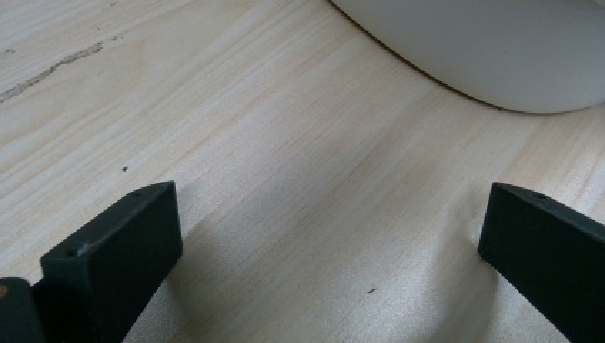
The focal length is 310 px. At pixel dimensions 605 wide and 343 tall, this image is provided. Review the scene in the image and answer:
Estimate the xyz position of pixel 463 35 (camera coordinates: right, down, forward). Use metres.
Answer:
(0.054, -0.046, 0.104)

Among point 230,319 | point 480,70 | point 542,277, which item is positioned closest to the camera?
point 542,277

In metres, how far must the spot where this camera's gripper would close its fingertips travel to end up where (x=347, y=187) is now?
0.009

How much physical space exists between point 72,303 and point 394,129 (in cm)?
10.7

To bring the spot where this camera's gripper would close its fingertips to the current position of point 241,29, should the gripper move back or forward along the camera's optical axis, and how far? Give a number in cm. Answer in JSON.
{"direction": "forward", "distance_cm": 3.0}

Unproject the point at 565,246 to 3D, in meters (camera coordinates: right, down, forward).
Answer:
(0.054, 0.015, 0.063)

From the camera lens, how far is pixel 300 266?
0.314 feet

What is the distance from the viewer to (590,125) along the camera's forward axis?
0.390ft

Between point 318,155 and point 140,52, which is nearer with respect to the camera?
point 318,155

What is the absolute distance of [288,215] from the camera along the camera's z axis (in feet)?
0.338

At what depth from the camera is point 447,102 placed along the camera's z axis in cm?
12.4

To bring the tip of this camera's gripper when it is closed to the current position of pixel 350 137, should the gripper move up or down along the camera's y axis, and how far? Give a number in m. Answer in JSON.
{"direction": "up", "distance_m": 0.020}

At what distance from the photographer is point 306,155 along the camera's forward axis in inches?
4.46

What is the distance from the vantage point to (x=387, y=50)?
13.7cm

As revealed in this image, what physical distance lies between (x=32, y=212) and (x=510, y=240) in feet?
0.476

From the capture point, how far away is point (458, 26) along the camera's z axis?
0.339ft

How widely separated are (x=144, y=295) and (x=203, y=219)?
0.036 m

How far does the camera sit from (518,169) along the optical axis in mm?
111

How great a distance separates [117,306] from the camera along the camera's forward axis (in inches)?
2.35

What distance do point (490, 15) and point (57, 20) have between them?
0.182 metres

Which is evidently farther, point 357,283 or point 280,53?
point 280,53

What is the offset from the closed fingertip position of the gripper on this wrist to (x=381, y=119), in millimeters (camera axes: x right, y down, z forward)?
(21, -28, 7)

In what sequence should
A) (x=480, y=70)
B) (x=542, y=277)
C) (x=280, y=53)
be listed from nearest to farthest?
(x=542, y=277)
(x=480, y=70)
(x=280, y=53)

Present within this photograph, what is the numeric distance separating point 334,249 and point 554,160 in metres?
0.088

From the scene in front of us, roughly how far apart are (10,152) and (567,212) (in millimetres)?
172

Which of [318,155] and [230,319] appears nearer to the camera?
[230,319]

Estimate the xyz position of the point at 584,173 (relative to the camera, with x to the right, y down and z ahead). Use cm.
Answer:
(10.0, 0.1, 11.0)
